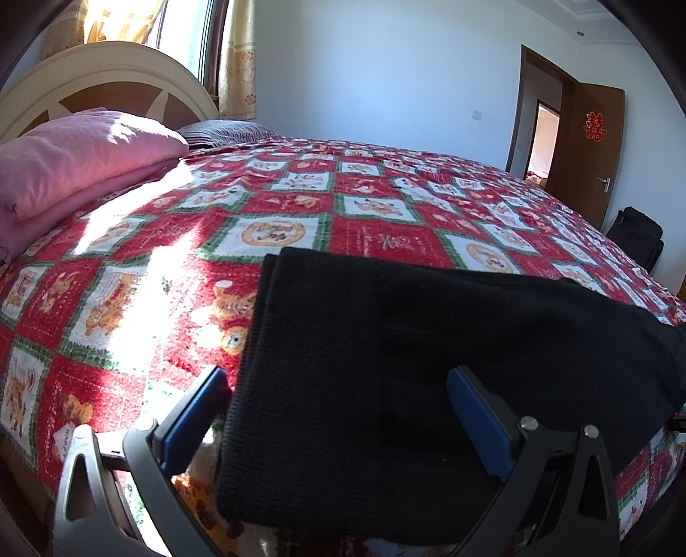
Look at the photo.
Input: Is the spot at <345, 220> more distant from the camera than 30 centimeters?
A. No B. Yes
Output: A
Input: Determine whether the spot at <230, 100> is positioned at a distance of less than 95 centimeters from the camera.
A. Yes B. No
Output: B
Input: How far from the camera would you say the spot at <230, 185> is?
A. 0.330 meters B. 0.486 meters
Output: A
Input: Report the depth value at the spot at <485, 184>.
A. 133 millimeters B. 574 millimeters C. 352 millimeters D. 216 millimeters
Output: B
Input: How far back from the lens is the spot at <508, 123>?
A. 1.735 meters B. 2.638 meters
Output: A
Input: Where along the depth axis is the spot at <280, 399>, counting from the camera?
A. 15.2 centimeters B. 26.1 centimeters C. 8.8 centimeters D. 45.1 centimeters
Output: C
